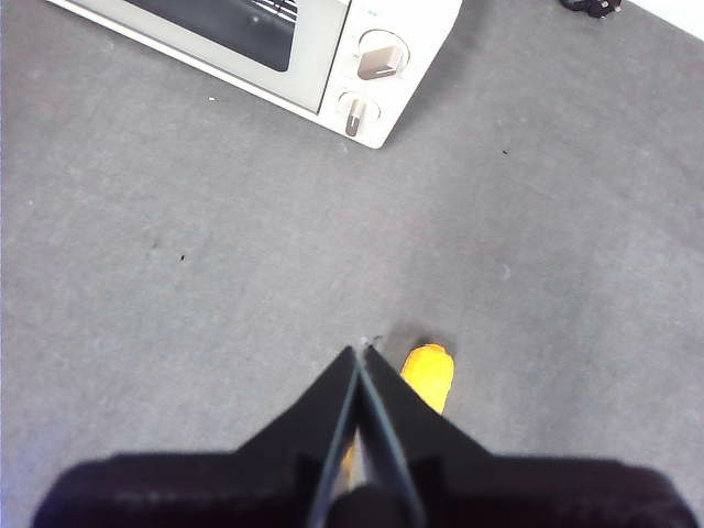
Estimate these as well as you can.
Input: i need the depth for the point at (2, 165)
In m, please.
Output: 0.409
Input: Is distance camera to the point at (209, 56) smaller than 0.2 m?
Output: no
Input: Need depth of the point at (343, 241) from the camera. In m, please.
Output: 0.469
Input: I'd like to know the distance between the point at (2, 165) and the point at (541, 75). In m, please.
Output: 0.550
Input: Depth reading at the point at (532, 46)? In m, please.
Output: 0.586
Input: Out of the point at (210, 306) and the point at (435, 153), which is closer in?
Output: point at (210, 306)
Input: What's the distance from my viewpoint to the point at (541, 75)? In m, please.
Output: 0.579
